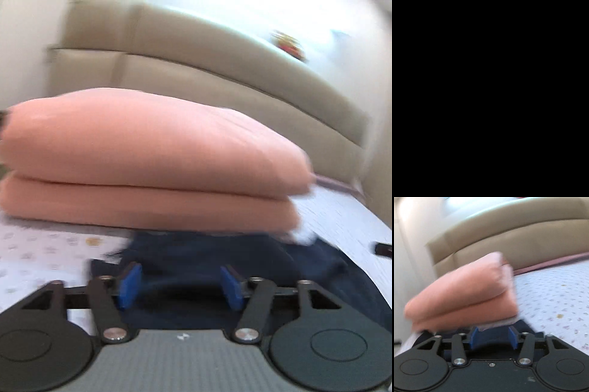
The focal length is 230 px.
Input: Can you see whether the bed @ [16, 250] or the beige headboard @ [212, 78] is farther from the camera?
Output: The beige headboard
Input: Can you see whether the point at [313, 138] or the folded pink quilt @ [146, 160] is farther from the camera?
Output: The point at [313, 138]
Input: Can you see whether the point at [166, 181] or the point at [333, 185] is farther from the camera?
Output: The point at [333, 185]
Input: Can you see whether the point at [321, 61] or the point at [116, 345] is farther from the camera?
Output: The point at [321, 61]
